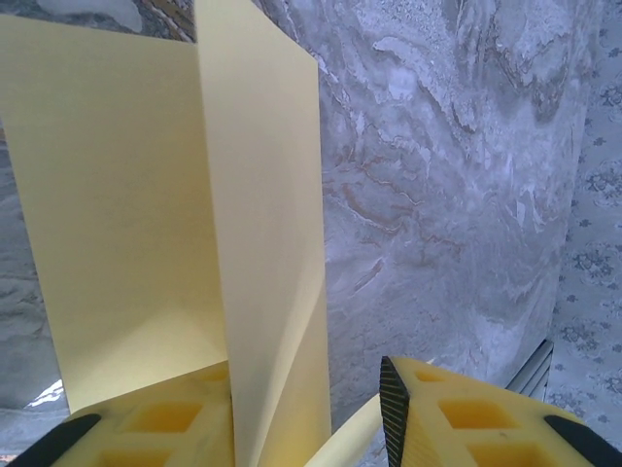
What distance is the spot at (523, 375) from the camera at?
approximately 49.0 centimeters
Okay, the spot at (597, 67) versus the spot at (360, 299): which one's closer to the camera?
the spot at (360, 299)
Is it the case that the spot at (594, 294) is closer to the camera than the spot at (155, 213)?
no
what is distance between the spot at (155, 213) and the spot at (54, 364)
approximately 4.4 centimeters
Is the spot at (566, 361) less than 130 centimeters out from the lens?
yes
